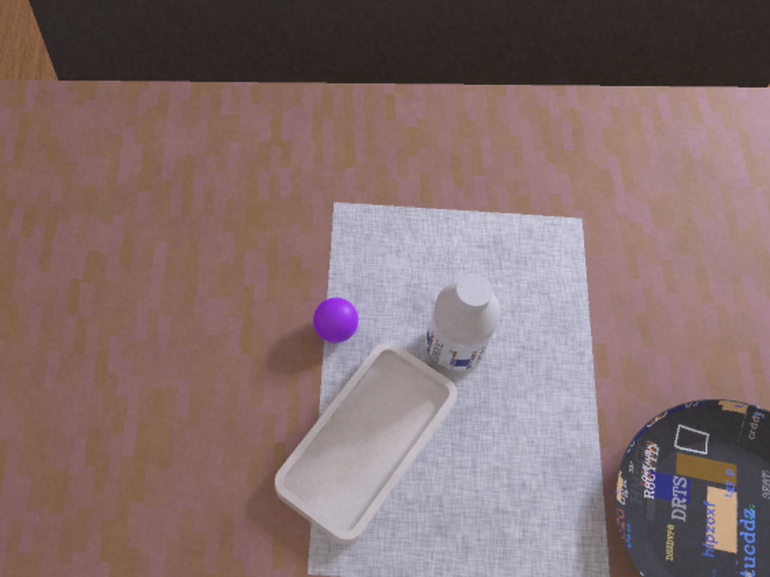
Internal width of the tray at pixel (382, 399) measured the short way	7.4 cm
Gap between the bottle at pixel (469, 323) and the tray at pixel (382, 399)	0.9 cm
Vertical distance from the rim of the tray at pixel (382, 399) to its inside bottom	1.1 cm
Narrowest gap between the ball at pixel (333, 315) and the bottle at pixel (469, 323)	6.4 cm
